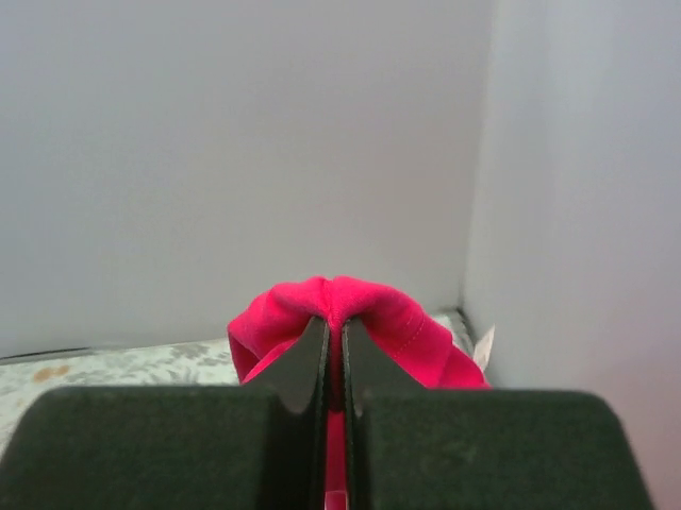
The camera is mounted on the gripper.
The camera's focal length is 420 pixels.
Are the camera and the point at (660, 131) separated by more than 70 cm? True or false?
false

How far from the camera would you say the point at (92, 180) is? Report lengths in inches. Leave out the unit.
27.0

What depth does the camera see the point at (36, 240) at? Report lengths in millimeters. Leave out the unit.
748

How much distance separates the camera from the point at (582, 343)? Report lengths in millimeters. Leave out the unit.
464

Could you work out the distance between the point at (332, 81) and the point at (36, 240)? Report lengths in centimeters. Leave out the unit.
59.9

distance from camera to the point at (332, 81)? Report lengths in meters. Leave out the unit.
0.617

